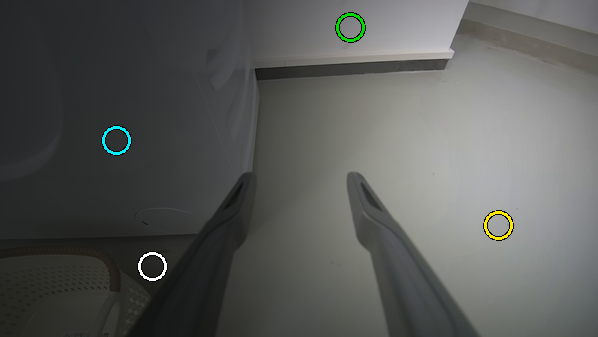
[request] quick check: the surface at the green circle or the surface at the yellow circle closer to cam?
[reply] The surface at the yellow circle
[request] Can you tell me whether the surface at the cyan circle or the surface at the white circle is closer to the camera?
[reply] The surface at the cyan circle
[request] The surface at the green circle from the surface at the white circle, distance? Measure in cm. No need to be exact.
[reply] 83 centimeters
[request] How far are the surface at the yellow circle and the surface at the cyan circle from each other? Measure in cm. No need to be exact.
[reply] 66 centimeters
